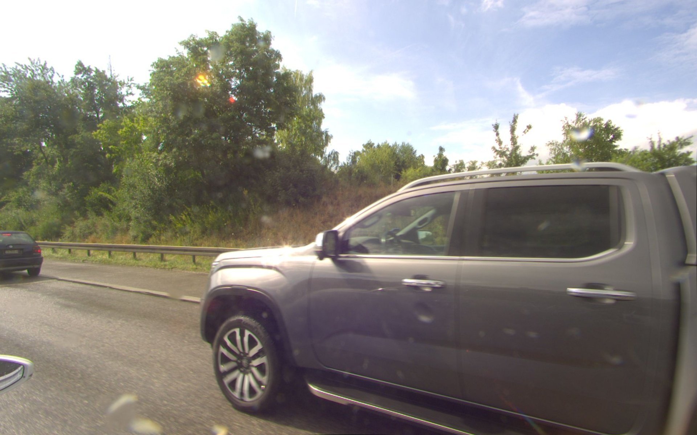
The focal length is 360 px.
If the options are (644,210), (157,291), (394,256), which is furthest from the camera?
(157,291)

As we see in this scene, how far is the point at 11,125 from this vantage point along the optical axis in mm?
30903

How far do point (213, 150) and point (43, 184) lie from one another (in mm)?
31291

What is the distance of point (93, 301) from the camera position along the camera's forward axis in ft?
23.7

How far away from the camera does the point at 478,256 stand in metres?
2.11

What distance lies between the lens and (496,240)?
6.89 ft

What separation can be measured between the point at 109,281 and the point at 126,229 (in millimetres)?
15378

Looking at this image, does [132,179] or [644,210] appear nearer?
[644,210]

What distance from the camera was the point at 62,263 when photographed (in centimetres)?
1495

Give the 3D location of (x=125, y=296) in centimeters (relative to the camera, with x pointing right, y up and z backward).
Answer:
(-484, -150, -771)

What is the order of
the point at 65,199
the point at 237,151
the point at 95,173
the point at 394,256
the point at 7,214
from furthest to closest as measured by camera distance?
the point at 7,214
the point at 65,199
the point at 95,173
the point at 237,151
the point at 394,256

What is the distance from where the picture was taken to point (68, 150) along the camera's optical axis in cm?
2756

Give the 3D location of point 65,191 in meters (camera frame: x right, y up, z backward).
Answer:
(-27.32, 3.05, -34.35)

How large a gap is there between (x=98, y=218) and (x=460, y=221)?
28893 millimetres

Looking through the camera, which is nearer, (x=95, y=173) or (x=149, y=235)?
(x=149, y=235)

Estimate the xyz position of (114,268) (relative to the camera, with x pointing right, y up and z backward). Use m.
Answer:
(-8.52, -1.55, -12.95)

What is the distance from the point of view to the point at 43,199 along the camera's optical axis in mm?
34988

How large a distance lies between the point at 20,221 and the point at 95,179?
24.3ft

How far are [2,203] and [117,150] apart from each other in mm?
22942

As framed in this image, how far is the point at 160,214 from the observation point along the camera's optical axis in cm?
2137

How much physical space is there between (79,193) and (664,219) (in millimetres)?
38307

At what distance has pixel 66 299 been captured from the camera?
736 centimetres

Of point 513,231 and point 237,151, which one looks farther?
point 237,151
